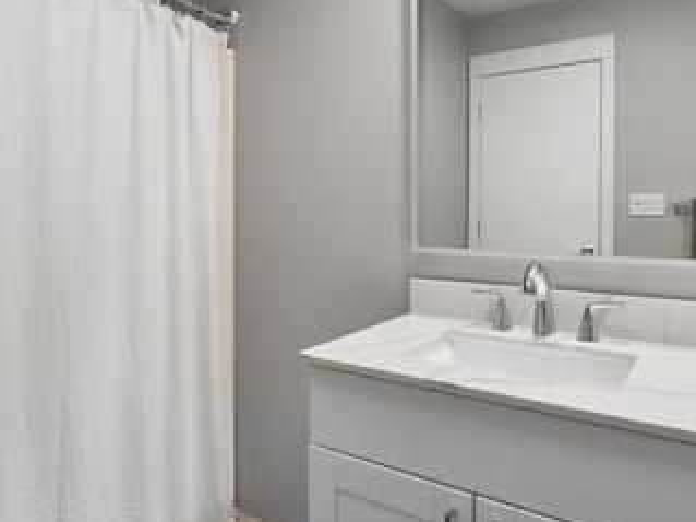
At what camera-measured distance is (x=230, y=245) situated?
6.77 feet

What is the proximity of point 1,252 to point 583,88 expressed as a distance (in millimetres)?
1533

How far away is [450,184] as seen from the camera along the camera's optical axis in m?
1.64

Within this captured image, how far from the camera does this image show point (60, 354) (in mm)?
1537

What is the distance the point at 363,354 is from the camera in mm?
1245

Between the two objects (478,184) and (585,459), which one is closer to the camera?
(585,459)

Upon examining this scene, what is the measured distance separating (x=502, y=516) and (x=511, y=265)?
692 millimetres

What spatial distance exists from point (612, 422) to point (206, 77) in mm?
1601

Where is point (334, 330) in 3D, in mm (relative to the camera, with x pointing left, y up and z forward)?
(52, -219, 1875)

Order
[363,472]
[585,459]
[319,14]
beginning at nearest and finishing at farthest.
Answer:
1. [585,459]
2. [363,472]
3. [319,14]

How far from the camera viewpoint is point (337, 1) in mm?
1761

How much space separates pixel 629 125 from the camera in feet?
4.52

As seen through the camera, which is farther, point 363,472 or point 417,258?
point 417,258

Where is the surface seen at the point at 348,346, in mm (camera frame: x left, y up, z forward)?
(6, -188, 1320)

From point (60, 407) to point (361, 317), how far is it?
0.91 metres

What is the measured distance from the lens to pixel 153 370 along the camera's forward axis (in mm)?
1777

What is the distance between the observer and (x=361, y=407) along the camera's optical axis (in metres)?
1.20

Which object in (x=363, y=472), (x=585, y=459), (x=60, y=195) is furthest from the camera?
(x=60, y=195)

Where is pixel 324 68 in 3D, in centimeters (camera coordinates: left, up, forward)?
(9, 64, 181)

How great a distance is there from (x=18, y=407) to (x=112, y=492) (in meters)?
0.41

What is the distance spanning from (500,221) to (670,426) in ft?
2.57

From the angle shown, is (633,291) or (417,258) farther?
(417,258)

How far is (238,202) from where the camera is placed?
208 cm
